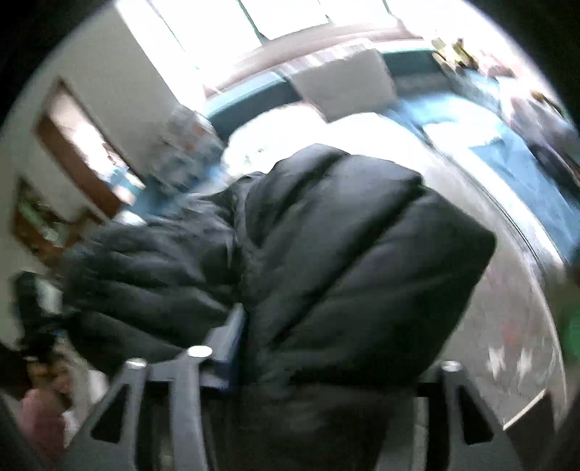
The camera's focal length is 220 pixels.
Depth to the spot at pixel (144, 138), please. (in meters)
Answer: 1.35 meters.
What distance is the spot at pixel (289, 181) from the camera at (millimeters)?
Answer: 120 millimeters.
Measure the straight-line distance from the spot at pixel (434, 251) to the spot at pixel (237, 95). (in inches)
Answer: 61 inches.
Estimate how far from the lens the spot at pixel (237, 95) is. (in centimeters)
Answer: 117 centimeters.
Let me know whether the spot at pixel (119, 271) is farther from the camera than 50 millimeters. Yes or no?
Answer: Yes.
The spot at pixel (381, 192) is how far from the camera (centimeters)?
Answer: 8 centimeters.
